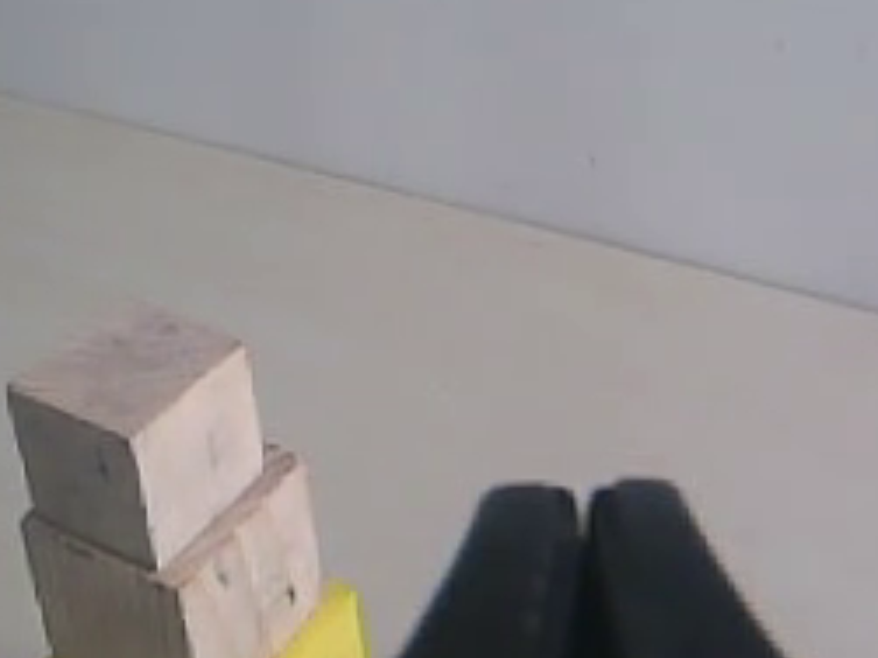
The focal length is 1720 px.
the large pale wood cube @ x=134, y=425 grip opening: 5.7cm
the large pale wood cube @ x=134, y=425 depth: 37.7cm
